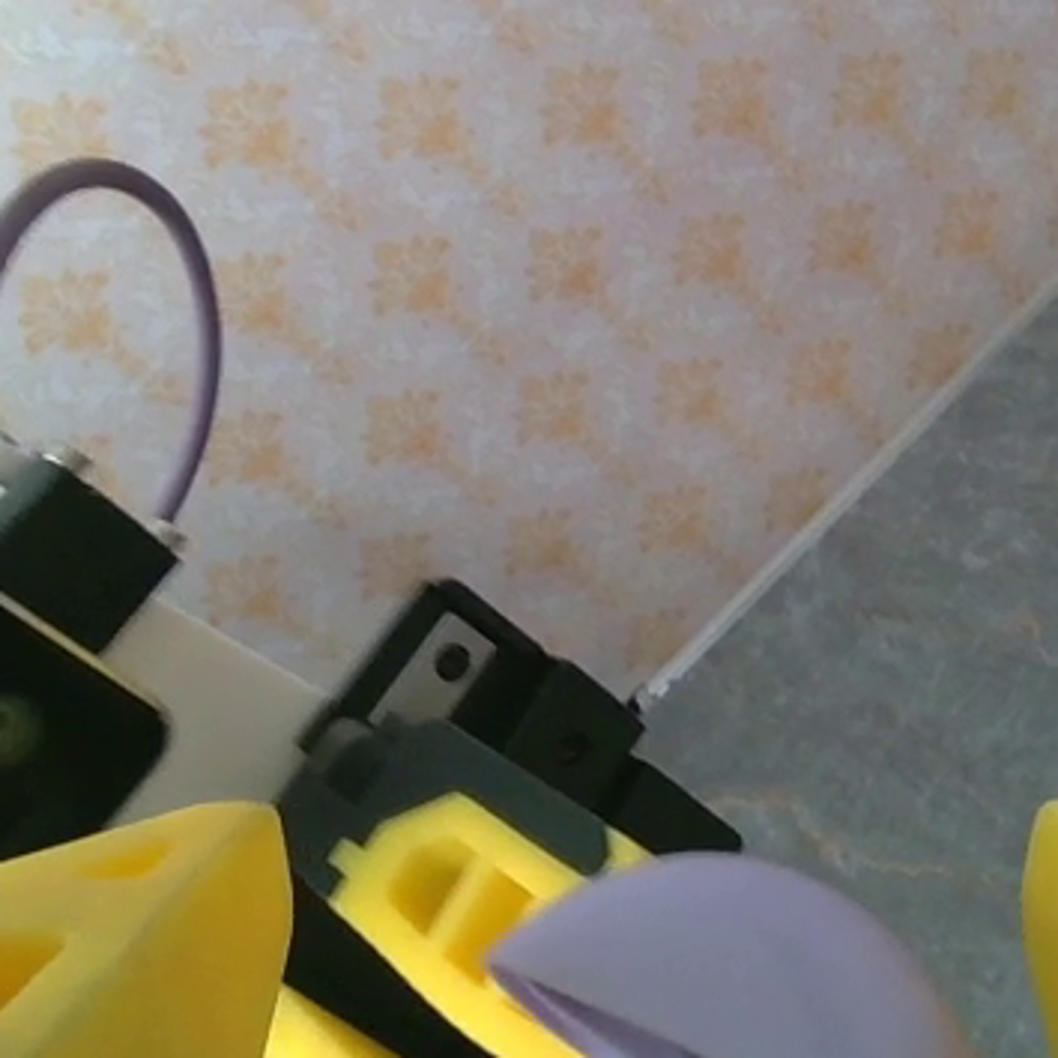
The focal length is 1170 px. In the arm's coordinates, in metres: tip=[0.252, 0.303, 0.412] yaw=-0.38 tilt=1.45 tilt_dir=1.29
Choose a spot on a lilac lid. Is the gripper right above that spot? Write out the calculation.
Lilac lid: pixel (742, 996)
Going straight down, the gripper lands at: (660, 857)
Offset right in the picture ≈ 0.005 m
Offset up in the picture ≈ -0.012 m
Picture right, in the arm's axes = (cos(yaw), sin(yaw)) = (cos(-0.38), sin(-0.38)) = (0.929, -0.371)
Picture up, in the arm's axes = (-sin(yaw), cos(yaw)) = (0.371, 0.929)
Move = offset right · picture right + offset up · picture up = 0.005 · (0.929, -0.371) + (-0.012) · (0.371, 0.929) = (0.000, -0.013) m
Target = tip + move = (0.252, 0.303) + (0.000, -0.013) = (0.252, 0.290) m
Length of the move = √(0.000² + (-0.013)²) = 0.013 m
Lined up (within 0.02 m)? 0.013 < 0.02, so yes
